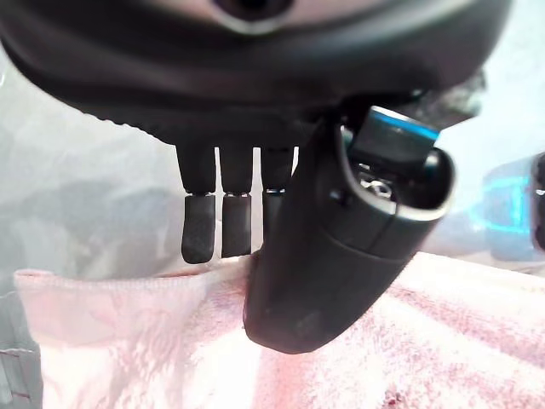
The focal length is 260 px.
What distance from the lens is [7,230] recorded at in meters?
0.332

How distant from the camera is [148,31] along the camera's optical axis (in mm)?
45

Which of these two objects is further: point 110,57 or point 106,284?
point 106,284

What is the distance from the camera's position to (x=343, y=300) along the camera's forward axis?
0.069 m

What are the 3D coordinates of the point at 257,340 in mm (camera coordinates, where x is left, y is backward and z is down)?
(5, -93, 46)

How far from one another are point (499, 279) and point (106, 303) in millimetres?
232

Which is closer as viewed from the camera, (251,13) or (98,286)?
(251,13)

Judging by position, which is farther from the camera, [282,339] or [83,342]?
[83,342]

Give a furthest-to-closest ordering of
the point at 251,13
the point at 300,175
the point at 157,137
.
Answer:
the point at 157,137
the point at 300,175
the point at 251,13

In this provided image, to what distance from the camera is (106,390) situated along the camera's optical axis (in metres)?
0.174

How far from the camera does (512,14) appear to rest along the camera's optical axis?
5.99 inches

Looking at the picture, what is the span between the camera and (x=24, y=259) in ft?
1.066

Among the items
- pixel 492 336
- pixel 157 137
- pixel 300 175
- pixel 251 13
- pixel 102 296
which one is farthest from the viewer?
pixel 102 296

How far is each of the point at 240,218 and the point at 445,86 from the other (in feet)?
0.359

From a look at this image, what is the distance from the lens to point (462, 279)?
0.402 feet

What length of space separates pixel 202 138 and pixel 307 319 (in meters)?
0.065

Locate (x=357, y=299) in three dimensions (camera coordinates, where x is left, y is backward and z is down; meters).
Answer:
(-0.023, -0.070, 0.023)

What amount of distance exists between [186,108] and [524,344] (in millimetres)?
168

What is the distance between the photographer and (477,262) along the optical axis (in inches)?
6.04

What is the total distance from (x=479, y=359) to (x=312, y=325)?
0.102 metres

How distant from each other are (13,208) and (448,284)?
1.531 ft

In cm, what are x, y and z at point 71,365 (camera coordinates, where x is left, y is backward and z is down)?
(14.2, -17.9, 10.6)

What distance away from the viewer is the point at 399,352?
0.405ft
